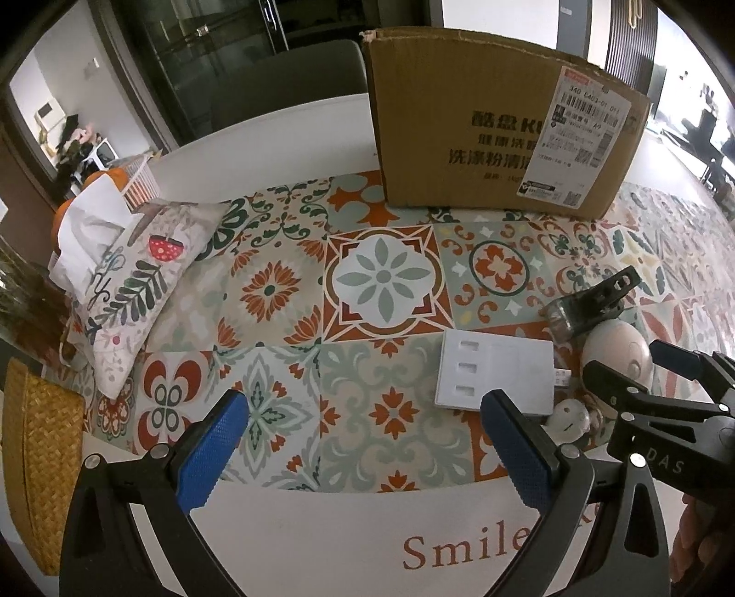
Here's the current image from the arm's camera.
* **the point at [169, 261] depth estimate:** 21.6 cm.
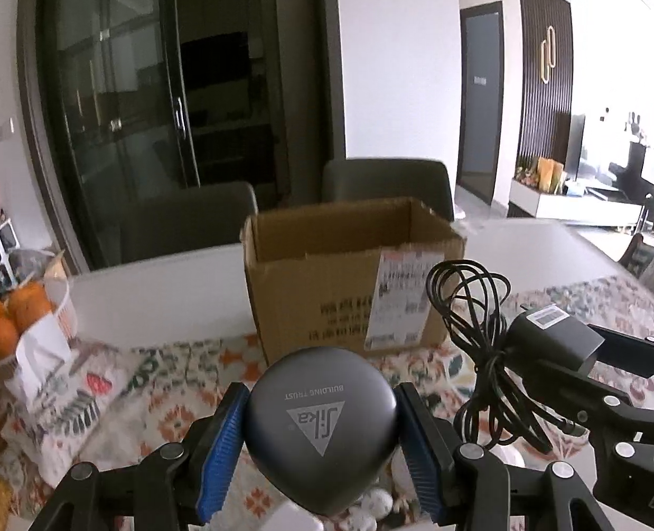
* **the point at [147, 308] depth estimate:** 50.9 cm.
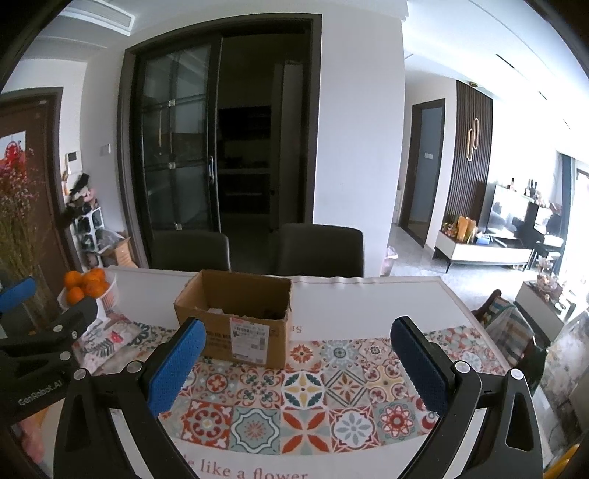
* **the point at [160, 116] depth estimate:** 127.3 cm.
